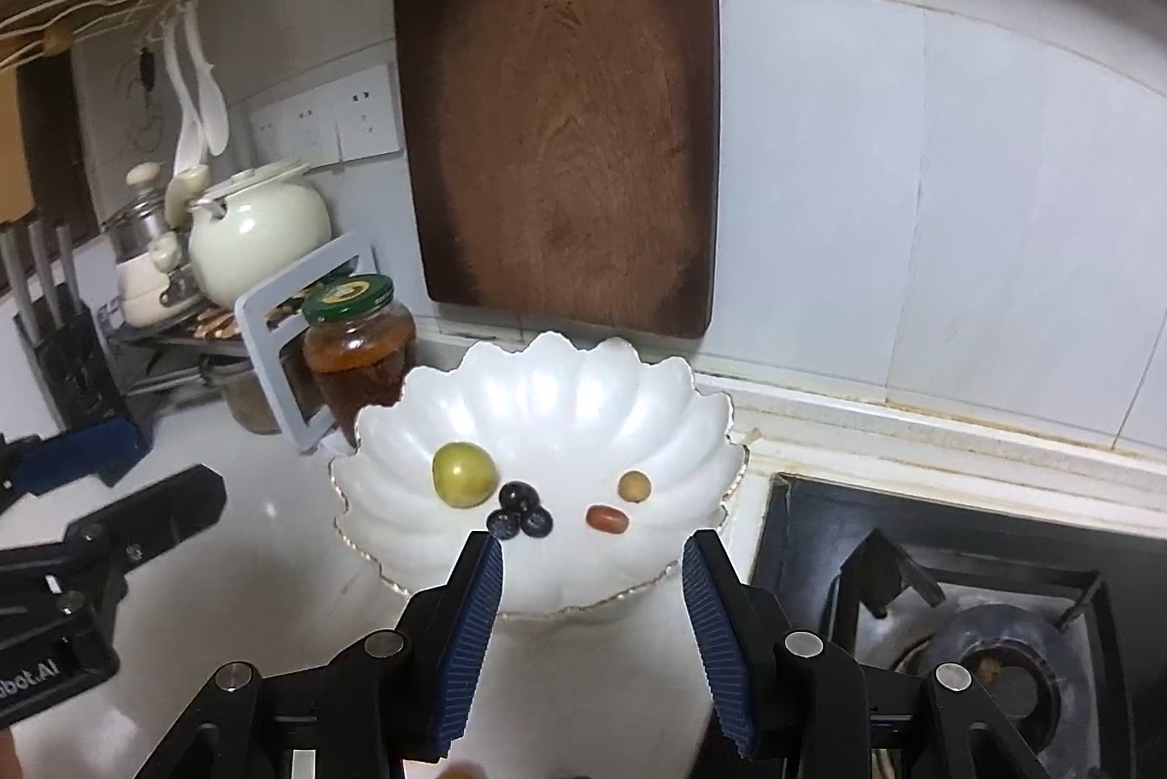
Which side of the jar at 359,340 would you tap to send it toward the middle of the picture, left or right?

left

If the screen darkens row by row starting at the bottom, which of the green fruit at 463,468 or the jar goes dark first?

the green fruit

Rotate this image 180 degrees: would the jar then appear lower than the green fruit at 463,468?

yes

